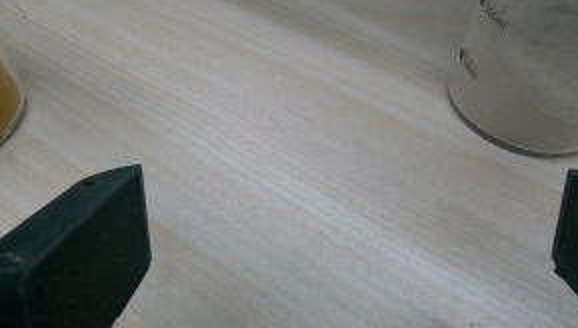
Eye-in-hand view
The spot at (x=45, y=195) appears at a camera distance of 5.4 inches.
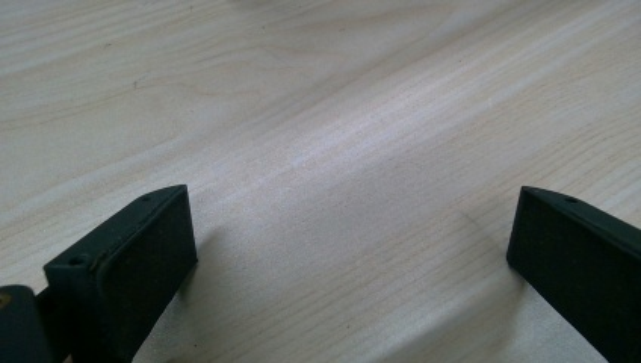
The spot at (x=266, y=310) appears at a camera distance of 3.6 inches.
